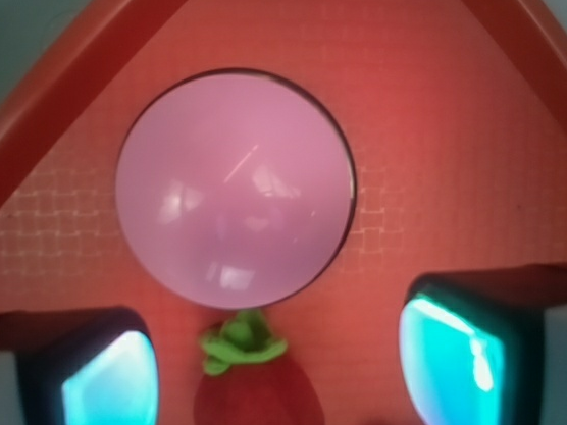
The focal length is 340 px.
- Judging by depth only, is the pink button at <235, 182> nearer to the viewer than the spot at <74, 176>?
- Yes
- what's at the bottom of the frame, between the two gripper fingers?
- It's a red fruit or vegetable with a green top, probably a toy tomato or strawberry.
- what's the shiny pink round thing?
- It looks like a smooth, glossy pink disc or dome with a dark rim, possibly a lid or button.
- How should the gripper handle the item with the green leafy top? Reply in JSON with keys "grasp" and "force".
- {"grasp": "close the fingers around the red body, not the green top", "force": "gentle"}
